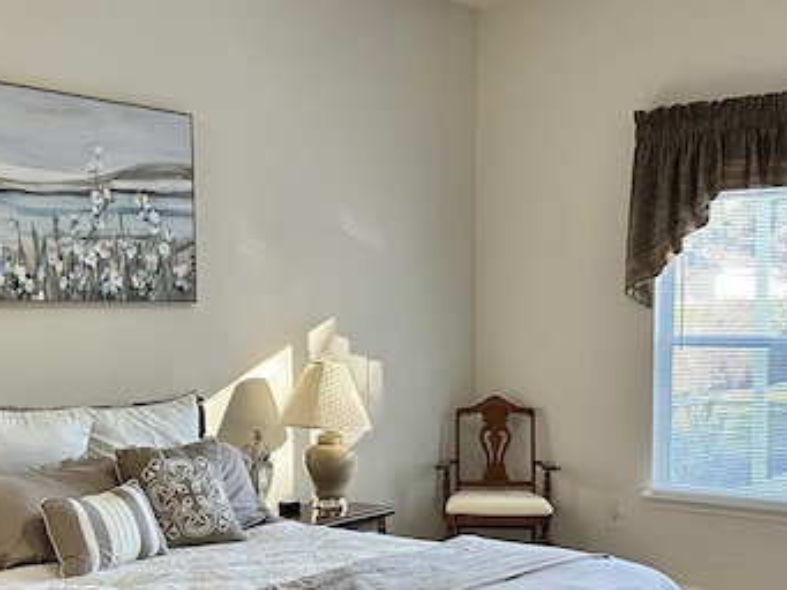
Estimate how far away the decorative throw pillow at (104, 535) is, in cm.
315.2
